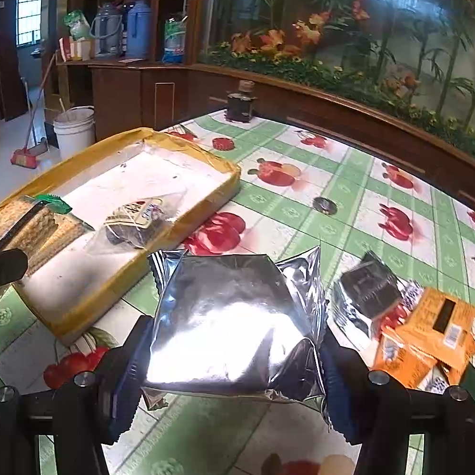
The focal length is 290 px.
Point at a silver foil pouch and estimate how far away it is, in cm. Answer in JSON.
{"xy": [239, 324], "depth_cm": 10.1}
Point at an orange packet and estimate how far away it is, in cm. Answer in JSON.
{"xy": [402, 361], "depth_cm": 20.4}
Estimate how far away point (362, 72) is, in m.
1.023
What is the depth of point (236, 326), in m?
0.100
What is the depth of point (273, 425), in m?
0.183
